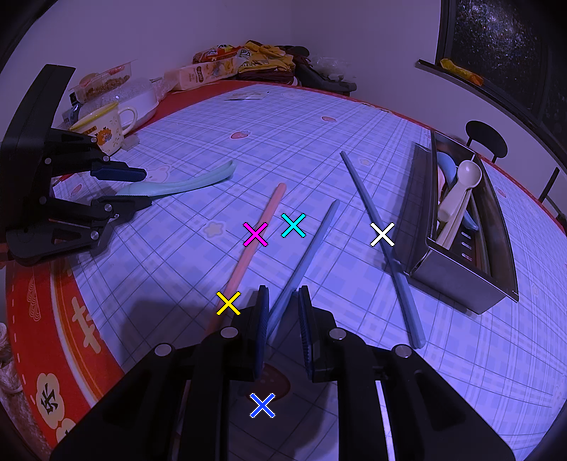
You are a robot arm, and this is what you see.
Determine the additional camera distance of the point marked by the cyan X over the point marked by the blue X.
82 mm
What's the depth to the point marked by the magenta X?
162 mm
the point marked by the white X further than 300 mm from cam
no
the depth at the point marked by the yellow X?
128 mm
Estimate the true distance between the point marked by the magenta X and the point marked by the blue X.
116 mm
